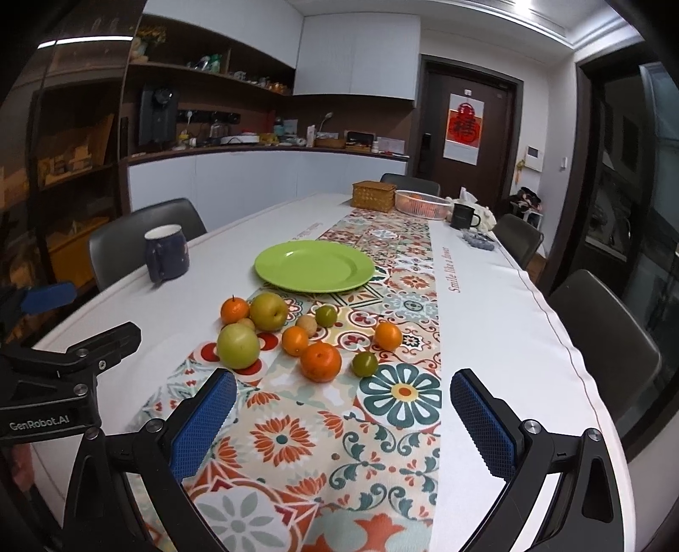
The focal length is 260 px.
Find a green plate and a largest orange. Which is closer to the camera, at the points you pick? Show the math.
Green plate: pixel (305, 265), depth ≈ 50.0 cm
Largest orange: pixel (321, 361), depth ≈ 25.3 cm
Depths: 25.3 < 50.0
Answer: largest orange
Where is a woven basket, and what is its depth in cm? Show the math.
Location: (376, 196)
Edge pixels: (352, 192), (394, 199)
Size in the image = √((394 - 352)² + (199 - 192)²) = 43 px
Physical size ≈ 17.2 cm
Distance = focal length × physical size / size in the image = 260 × 17.2 / 43 = 104.0 cm
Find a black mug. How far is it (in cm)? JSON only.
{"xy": [166, 242], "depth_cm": 37.9}
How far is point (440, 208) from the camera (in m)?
1.00
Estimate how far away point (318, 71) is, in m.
1.60
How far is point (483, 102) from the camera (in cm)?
172.6
